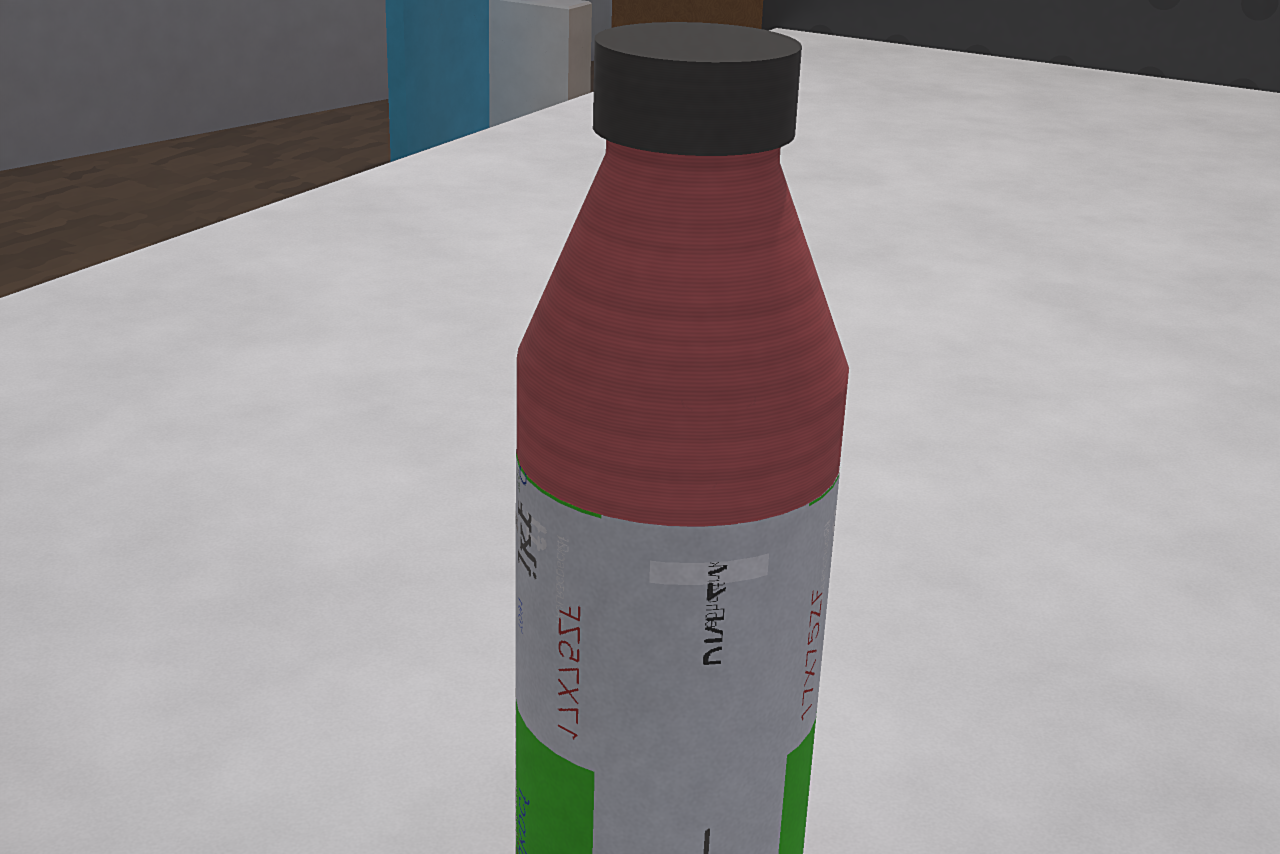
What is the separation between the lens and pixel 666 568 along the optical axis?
23.3 cm

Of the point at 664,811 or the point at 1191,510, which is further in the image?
the point at 1191,510

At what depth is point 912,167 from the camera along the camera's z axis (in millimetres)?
796

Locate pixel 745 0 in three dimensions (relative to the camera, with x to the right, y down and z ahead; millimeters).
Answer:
(177, -715, 2623)

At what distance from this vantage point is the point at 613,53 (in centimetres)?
21.8

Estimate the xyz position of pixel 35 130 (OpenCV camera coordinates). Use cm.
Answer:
(-135.9, -66.7, 351.9)

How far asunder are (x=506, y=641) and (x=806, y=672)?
0.138m

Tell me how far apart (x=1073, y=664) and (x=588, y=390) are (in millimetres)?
198

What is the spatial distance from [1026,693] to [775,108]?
19.4cm

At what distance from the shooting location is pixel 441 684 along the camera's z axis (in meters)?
0.361

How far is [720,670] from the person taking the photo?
24.1 cm

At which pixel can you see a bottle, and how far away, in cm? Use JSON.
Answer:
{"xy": [677, 469], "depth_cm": 22.6}

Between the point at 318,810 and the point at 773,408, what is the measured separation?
14.9cm

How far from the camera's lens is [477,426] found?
49.1cm

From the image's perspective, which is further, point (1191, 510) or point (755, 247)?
point (1191, 510)

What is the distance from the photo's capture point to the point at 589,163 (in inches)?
30.79

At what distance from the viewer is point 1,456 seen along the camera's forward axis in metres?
0.461

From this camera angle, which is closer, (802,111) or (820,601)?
(820,601)
